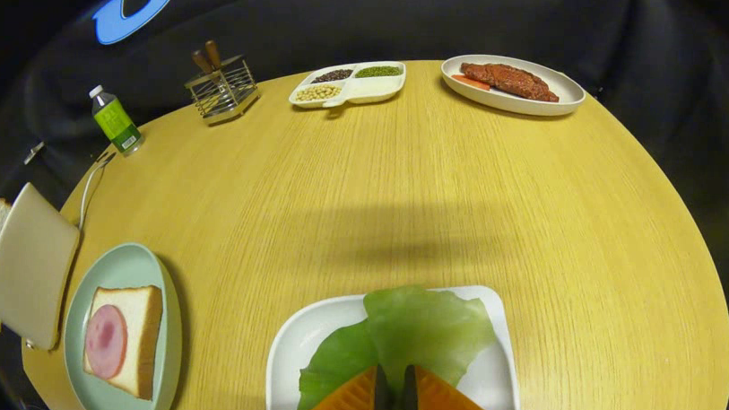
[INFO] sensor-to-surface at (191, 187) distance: 0.324 m
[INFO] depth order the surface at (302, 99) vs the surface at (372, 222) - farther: the surface at (302, 99)
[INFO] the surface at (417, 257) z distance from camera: 0.201 m
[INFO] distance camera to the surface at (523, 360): 0.133 m
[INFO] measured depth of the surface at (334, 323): 0.171 m
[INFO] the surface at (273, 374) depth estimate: 0.145 m
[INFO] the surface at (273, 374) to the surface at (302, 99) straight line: 0.379 m
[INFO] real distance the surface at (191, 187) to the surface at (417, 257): 0.292 m
